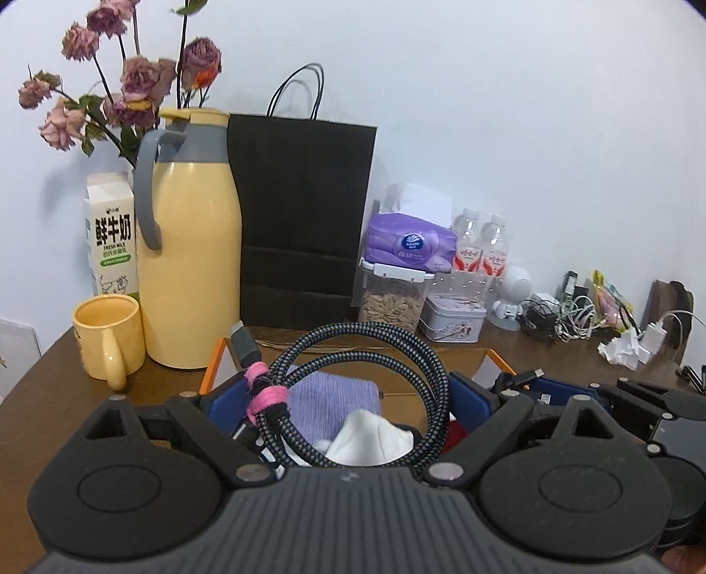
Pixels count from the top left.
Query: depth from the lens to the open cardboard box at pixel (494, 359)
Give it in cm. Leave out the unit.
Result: 38.3
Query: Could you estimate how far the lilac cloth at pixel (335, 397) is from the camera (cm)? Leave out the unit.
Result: 28.7
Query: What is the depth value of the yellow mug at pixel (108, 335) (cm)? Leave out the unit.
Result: 28.9
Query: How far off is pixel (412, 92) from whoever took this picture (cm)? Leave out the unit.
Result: 51.6
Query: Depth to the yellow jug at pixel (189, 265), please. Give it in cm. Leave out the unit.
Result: 33.5
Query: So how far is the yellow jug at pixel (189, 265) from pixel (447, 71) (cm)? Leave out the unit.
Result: 55.9
